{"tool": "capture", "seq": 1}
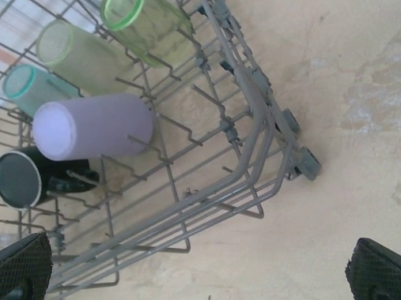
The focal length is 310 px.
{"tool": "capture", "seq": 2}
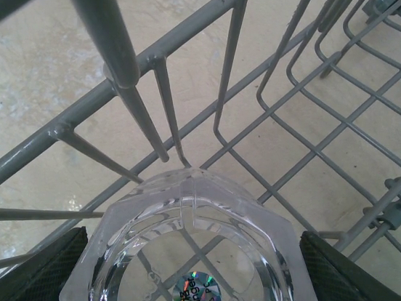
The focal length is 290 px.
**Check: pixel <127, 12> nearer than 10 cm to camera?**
No.

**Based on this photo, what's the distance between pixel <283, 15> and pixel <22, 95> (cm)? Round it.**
24 cm.

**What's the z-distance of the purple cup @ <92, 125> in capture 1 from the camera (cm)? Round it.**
33 cm.

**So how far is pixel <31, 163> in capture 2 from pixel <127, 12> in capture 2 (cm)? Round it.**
16 cm.

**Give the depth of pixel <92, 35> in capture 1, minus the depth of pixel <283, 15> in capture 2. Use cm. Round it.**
13 cm.

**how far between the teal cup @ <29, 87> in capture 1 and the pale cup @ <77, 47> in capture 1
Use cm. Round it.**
10 cm.

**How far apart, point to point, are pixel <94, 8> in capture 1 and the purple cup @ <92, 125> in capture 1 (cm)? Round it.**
42 cm.

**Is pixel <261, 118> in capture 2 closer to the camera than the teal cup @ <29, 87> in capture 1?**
Yes.

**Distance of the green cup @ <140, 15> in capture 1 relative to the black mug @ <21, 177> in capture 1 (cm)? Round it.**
25 cm.

